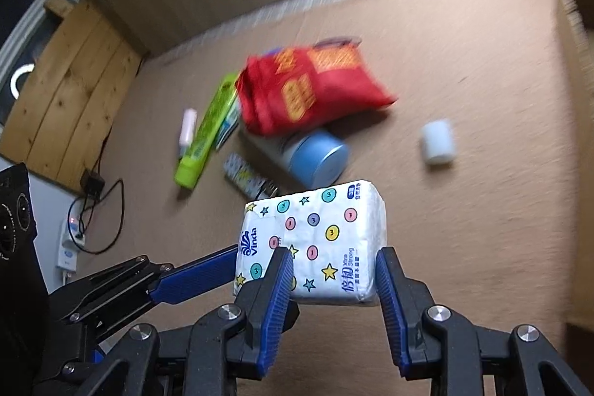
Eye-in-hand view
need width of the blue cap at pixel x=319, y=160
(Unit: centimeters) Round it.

4 cm

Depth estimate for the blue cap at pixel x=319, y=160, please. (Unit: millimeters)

222 mm

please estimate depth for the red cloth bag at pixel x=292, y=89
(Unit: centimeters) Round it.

22 cm

